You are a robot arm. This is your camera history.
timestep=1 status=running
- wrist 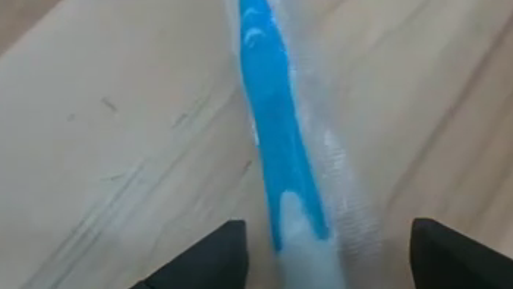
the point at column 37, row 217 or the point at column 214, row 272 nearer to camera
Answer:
The point at column 214, row 272.
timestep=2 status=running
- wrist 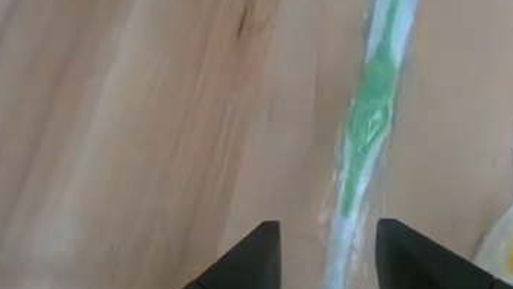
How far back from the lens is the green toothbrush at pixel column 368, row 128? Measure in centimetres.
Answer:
14.7 cm.
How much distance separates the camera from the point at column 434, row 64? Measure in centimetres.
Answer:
15.8 cm.
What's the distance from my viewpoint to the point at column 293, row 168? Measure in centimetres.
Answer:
14.0 cm.
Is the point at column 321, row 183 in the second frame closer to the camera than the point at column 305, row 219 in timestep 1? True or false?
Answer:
False.
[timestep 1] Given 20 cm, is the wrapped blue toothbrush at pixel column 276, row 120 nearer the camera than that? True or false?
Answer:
True.
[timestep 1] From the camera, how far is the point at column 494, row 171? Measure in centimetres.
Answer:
11.9 cm.
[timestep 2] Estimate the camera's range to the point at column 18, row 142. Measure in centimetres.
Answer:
13.2 cm.
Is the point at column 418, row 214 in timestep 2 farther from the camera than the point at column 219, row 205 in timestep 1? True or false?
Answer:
True.
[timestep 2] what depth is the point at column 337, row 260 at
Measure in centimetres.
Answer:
13.3 cm.
